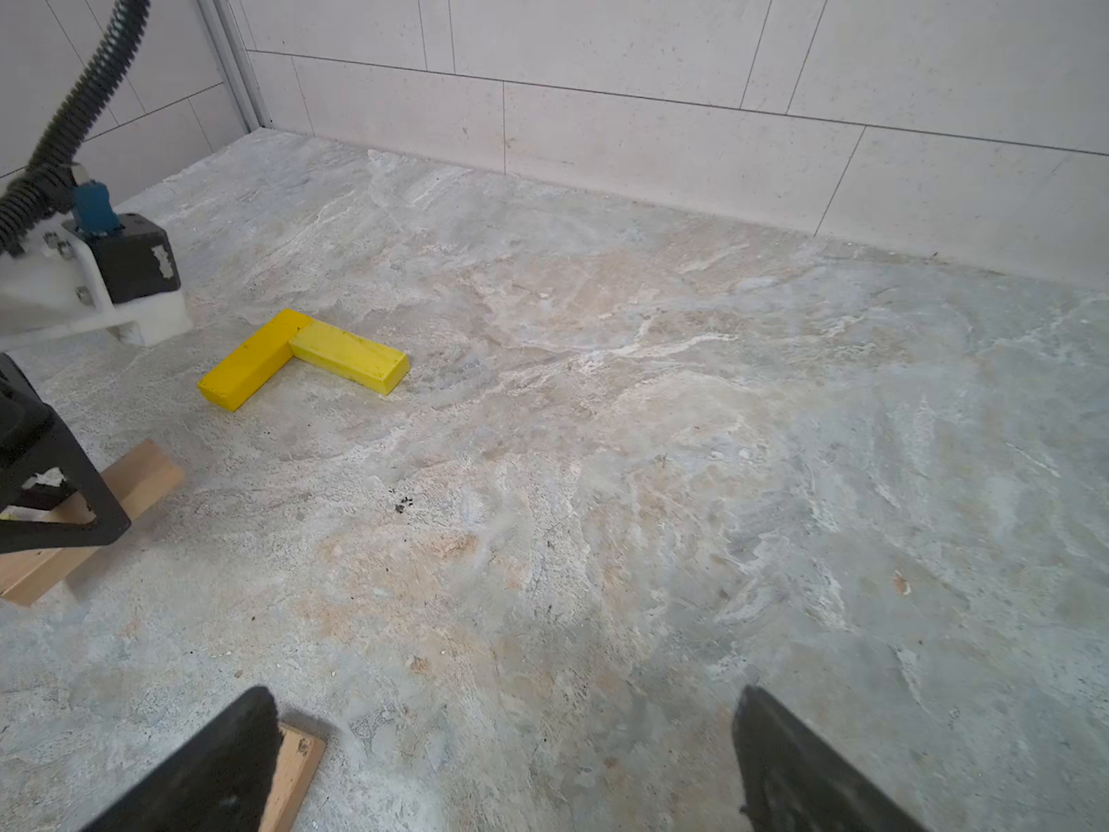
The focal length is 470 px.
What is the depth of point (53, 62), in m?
0.507
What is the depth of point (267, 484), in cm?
29.1
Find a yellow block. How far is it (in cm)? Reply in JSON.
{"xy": [238, 376], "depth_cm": 32.9}
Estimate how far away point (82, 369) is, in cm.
37.1
